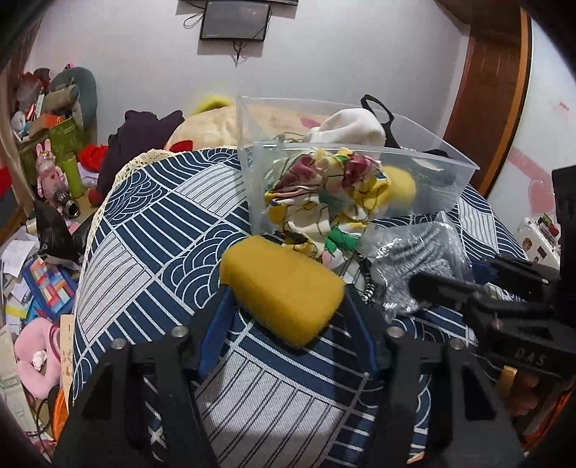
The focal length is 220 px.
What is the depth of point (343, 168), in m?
0.118
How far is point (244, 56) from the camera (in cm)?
105.2
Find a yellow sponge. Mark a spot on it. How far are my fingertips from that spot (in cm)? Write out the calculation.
Where the fingertips would meet: pixel (287, 290), depth ≈ 13.1 cm
Yellow sponge: pixel (291, 293), depth ≈ 10.1 cm
Forward = object depth - fingertip depth = 10.1 - 13.1 = -3.0 cm
Right of the fingertips ≈ 0.2 cm
Down from the fingertips ≈ -0.7 cm
Total distance = √(forward² + right² + down²) = √((-3.0)² + 0.2² + (-0.7)²) = 3.1 cm
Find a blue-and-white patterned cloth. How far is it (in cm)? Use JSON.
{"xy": [273, 406], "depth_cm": 8.7}
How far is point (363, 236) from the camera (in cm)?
14.2
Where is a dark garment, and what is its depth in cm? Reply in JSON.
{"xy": [143, 134], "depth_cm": 50.3}
